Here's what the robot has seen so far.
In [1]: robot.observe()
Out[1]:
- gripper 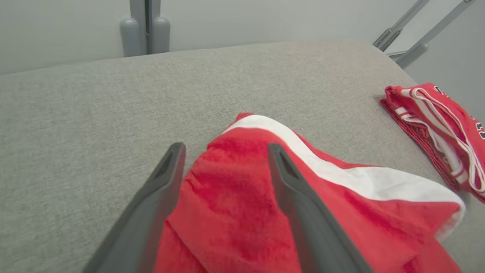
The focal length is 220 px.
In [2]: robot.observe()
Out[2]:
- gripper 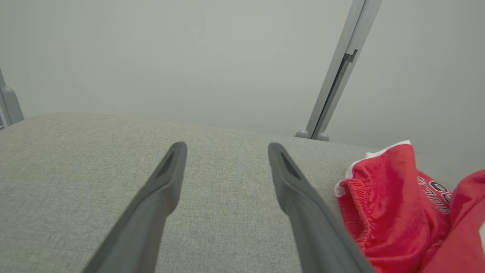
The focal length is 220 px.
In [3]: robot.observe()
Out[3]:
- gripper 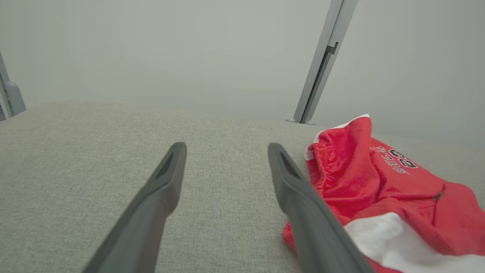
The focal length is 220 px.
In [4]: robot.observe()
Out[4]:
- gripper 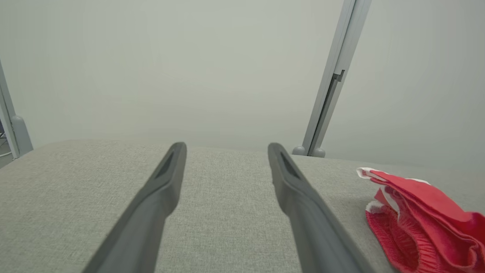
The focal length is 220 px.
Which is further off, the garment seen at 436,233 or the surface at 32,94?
the surface at 32,94

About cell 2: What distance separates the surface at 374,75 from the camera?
around 24.8 inches

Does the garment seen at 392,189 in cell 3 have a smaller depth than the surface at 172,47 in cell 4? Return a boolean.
true

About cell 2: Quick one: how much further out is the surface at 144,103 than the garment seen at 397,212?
around 18.7 inches

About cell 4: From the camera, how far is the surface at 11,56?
around 23.6 inches

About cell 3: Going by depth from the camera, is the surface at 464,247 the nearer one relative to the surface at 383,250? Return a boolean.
false

